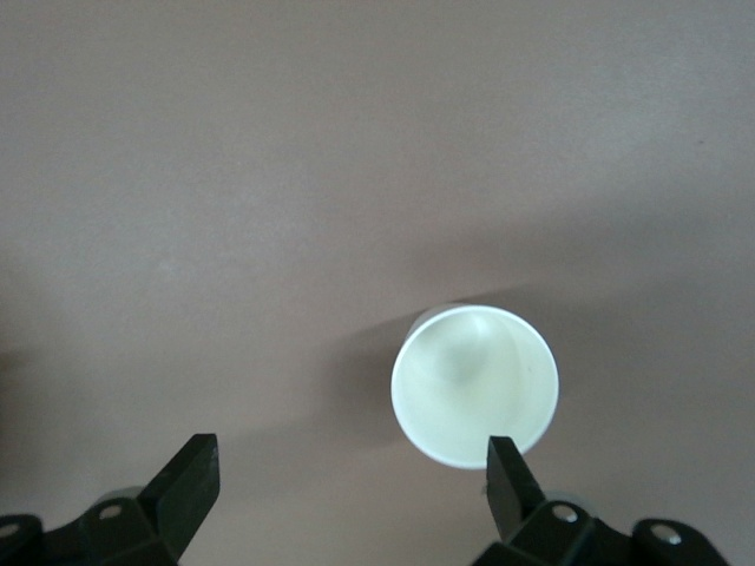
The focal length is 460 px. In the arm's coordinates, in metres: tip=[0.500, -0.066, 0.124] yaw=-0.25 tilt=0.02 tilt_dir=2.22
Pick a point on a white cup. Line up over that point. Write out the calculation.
White cup: pixel (476, 374)
Where the gripper would land: (369, 369)
Offset right in the image ≈ 0.068 m
Offset up in the image ≈ -0.003 m
Image right, in the arm's axes = (cos(yaw), sin(yaw)) = (cos(-0.25), sin(-0.25)) = (0.969, -0.247)
Image up, in the arm's axes = (-sin(yaw), cos(yaw)) = (0.247, 0.969)
Move = offset right × image right + offset up × image up = 0.068 × (0.969, -0.247) + (-0.003) × (0.247, 0.969) = (0.065, -0.020) m
Goal = tip + move = (0.500, -0.066) + (0.065, -0.020) = (0.565, -0.086) m
Distance to move = √(0.065² + (-0.020)²) = 0.068 m
Already lined up (within 0.02 m)? 0.068 ≥ 0.02, so no
